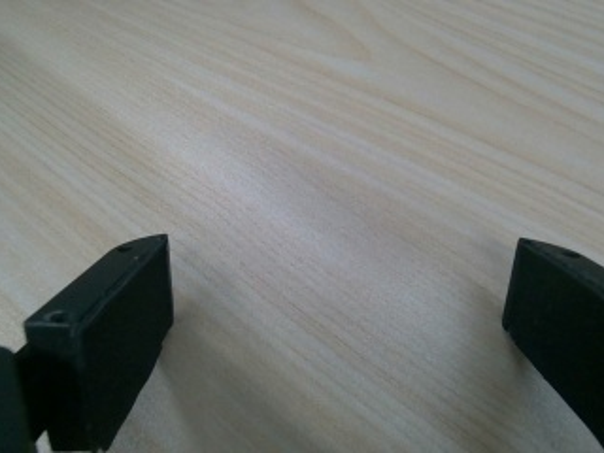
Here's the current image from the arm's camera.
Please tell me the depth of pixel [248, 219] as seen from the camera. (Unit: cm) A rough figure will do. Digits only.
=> 12
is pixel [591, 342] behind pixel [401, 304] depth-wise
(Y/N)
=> N
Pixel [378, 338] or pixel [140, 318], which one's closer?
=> pixel [140, 318]
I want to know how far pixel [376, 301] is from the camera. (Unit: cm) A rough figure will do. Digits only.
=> 11
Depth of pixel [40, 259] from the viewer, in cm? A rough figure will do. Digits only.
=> 11
